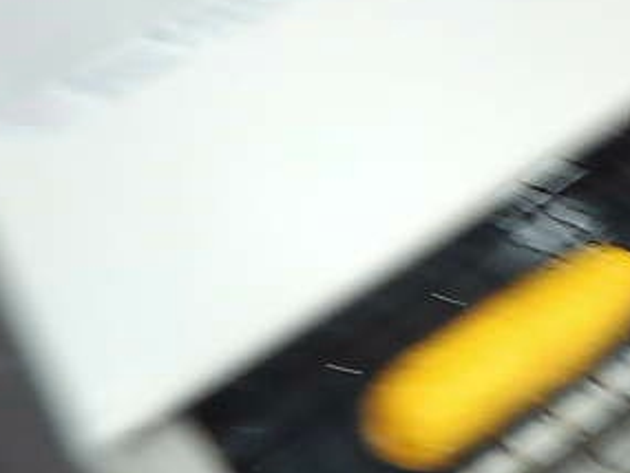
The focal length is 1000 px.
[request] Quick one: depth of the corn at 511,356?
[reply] 0.382 m
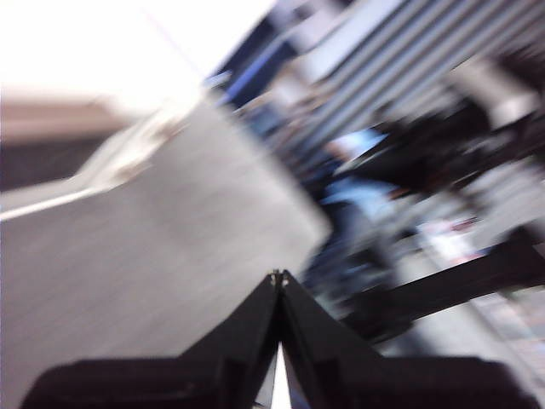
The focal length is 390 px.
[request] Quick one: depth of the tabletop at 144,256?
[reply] 0.480 m
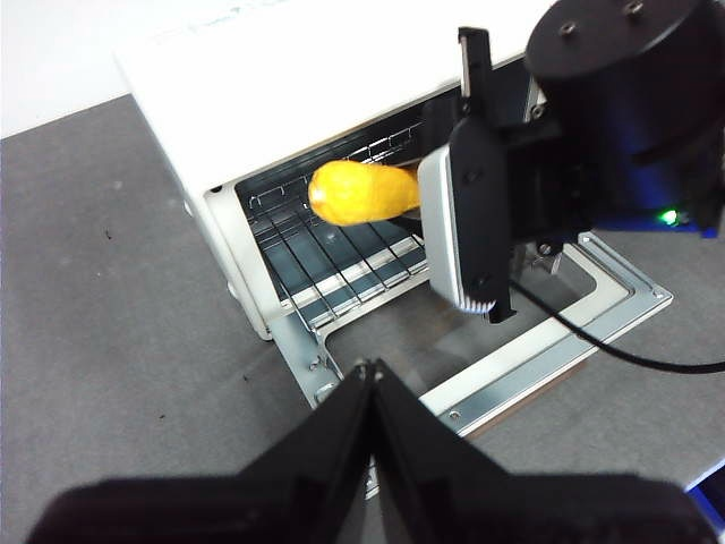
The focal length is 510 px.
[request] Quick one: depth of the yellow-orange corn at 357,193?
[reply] 0.306 m
